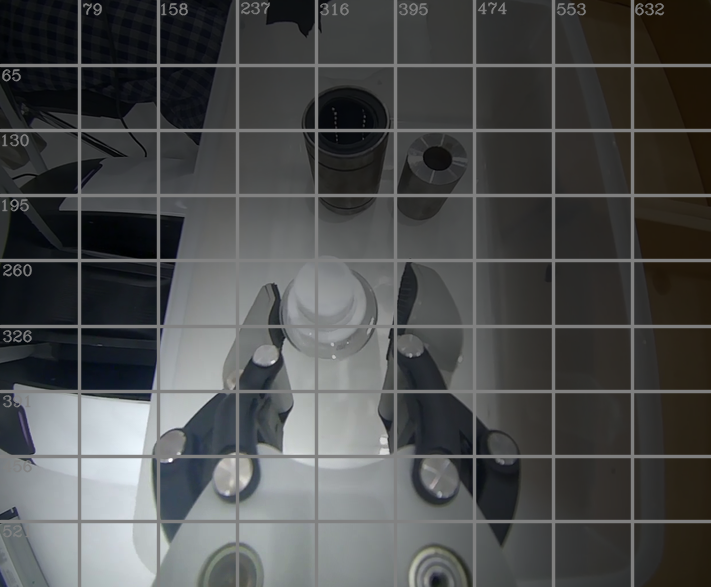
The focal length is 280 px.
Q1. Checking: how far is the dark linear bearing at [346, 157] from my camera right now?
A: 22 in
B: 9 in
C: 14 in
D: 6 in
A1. D: 6 in

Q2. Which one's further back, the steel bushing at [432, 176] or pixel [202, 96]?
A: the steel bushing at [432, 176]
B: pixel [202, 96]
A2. B: pixel [202, 96]

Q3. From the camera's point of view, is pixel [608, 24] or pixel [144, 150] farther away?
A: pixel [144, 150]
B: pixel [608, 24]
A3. A: pixel [144, 150]

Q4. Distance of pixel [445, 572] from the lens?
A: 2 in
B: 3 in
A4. A: 2 in

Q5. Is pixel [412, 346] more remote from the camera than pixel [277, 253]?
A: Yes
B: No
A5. B: No

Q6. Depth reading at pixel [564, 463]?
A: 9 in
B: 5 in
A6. B: 5 in

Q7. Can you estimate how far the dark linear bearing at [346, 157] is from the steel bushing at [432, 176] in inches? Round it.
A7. 2 in

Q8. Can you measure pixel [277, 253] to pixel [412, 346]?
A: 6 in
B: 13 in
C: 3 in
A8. A: 6 in

